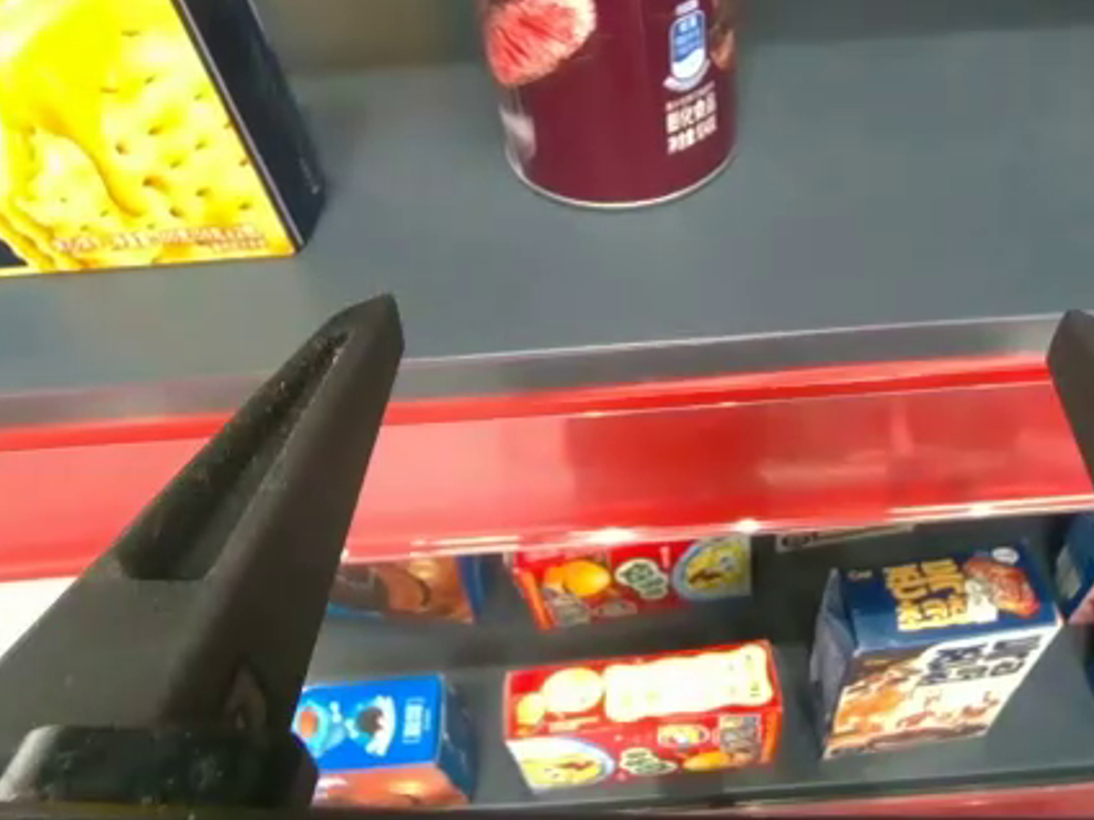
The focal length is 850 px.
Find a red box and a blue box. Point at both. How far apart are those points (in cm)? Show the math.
Red box: at (633, 718), depth ≈ 45.2 cm
Blue box: at (935, 625), depth ≈ 41.6 cm
Offset in the image plane ≈ 16.2 cm
Depth offset = 45.2 - 41.6 = 3.6 cm
Total distance = √(offset in the image plane² + depth offset²) = √(16.2² + 3.6²) = 16.6 cm
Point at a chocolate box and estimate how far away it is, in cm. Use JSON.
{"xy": [70, 137], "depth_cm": 19.8}
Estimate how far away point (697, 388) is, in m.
0.205
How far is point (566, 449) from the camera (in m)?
0.207
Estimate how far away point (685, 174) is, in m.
0.228
